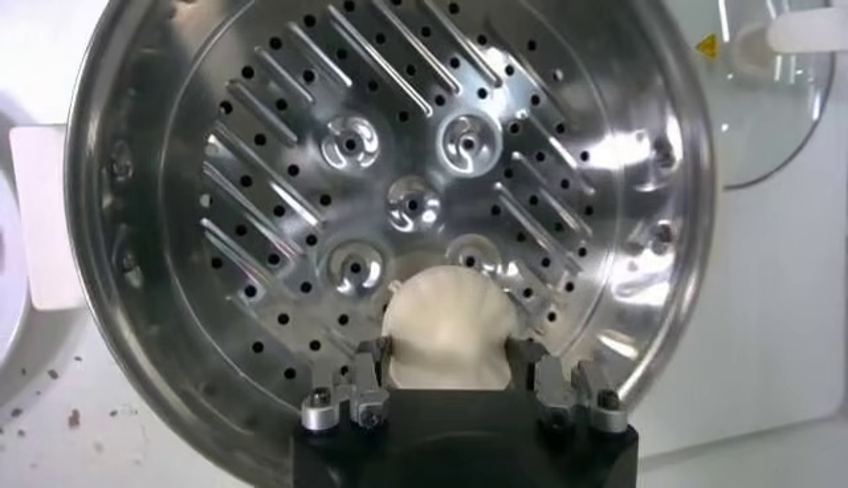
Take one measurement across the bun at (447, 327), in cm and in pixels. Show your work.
Real size ≈ 7.3 cm
Edges: (383, 327), (516, 327)
Size in the image = 516 - 383 = 133 px
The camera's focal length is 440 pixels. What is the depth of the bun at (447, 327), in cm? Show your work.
Distance = focal length * real size / size in the image = 440 * 7.3 / 133 = 24.2 cm
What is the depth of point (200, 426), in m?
0.181
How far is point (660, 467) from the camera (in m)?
0.486
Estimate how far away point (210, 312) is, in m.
0.238
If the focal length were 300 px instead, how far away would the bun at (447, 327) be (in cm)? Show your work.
Distance = focal length * real size / size in the image = 300 * 7.3 / 133 = 16.5 cm
